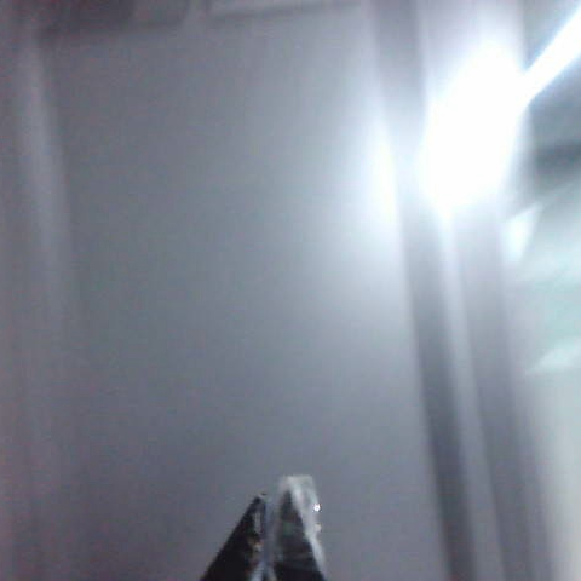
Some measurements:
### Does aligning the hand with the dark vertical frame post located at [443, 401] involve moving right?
yes

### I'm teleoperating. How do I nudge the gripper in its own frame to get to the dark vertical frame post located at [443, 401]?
right: 7.2 cm; down: 14.1 cm; forward: 17.8 cm

